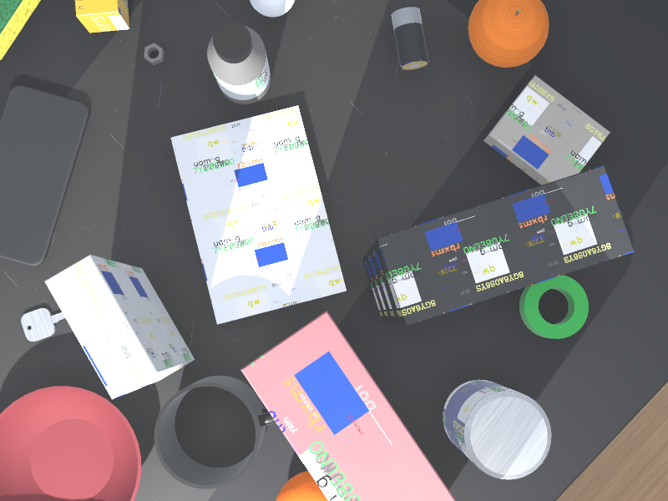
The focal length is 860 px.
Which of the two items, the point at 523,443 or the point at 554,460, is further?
the point at 554,460

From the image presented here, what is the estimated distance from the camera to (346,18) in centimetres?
78.8

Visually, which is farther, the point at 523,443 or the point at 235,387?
the point at 235,387

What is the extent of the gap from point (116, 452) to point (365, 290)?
0.854 feet

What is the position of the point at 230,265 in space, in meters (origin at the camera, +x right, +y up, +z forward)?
(-0.091, -0.013, 0.759)

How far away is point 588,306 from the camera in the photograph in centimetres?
75.2

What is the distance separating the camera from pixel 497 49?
29.00 inches

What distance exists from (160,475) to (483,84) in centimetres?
45.5

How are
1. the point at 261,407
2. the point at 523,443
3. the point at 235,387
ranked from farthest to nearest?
the point at 261,407
the point at 235,387
the point at 523,443

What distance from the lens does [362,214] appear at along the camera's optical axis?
0.775 meters

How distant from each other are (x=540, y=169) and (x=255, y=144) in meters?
0.254

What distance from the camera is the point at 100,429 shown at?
2.469 feet

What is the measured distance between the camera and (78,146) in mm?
769

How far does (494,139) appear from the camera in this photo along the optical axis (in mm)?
755

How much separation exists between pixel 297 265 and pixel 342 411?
0.303 meters

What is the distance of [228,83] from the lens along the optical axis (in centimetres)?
71.4

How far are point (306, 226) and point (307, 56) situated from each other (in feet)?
0.519

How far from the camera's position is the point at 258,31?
786 millimetres

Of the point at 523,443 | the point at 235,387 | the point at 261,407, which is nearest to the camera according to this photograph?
the point at 523,443

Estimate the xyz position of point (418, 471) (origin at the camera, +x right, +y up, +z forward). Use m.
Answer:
(0.046, -0.120, 0.466)

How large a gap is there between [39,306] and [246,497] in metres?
0.250

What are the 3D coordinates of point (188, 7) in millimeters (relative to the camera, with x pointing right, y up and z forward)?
(-134, 223, 787)
